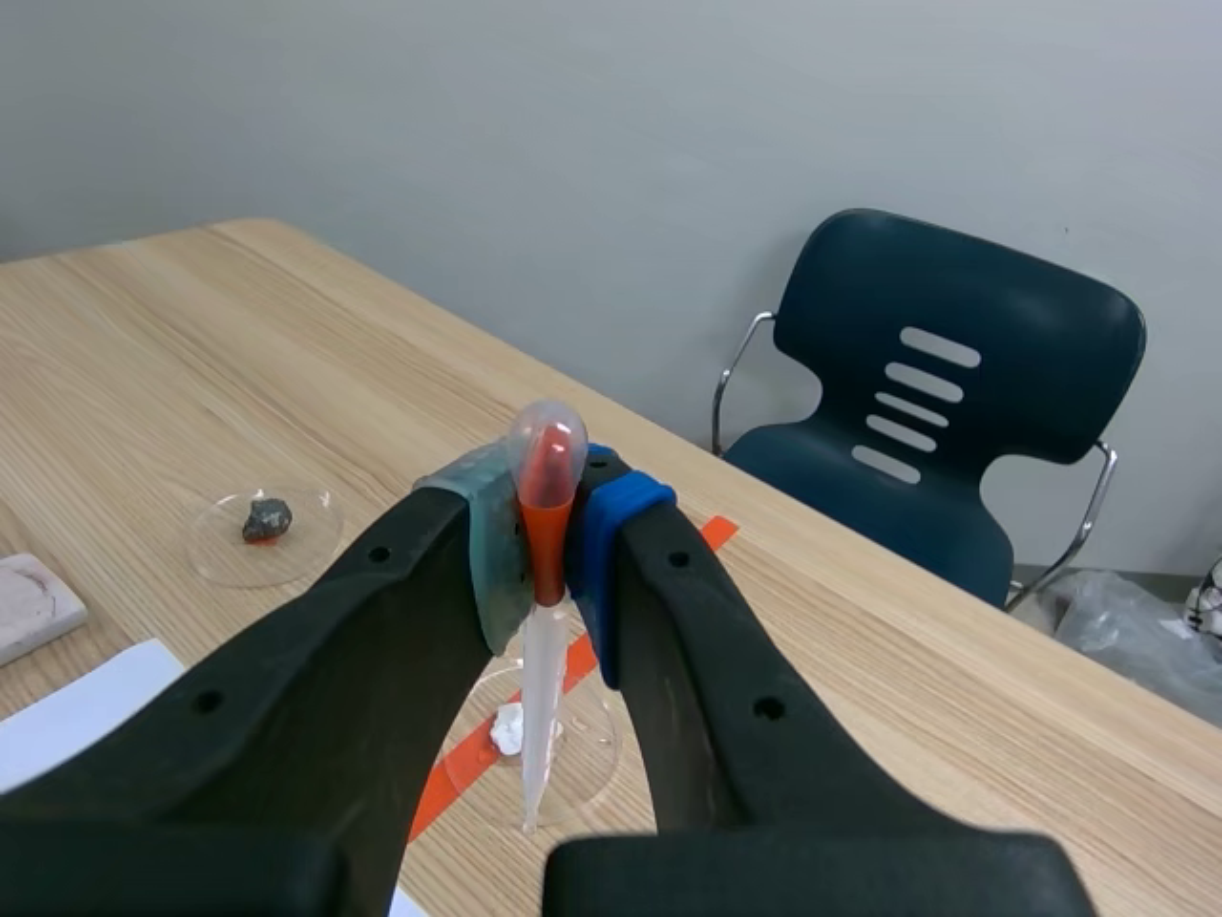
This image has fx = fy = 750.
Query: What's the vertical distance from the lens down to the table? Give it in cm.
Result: About 35.1 centimetres
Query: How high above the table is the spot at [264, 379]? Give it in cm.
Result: About 0.0 centimetres
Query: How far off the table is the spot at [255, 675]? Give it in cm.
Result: About 29.1 centimetres
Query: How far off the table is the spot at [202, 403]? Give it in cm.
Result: About 0.0 centimetres
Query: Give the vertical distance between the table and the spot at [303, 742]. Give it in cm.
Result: About 28.6 centimetres
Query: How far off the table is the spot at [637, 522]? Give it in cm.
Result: About 28.7 centimetres
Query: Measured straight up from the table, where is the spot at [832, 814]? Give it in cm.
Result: About 30.0 centimetres
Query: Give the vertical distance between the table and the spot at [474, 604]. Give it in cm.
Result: About 26.9 centimetres
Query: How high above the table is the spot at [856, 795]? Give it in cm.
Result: About 30.1 centimetres
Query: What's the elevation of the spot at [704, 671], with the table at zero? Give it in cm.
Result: About 29.5 centimetres
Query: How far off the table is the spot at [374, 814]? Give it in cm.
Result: About 26.7 centimetres
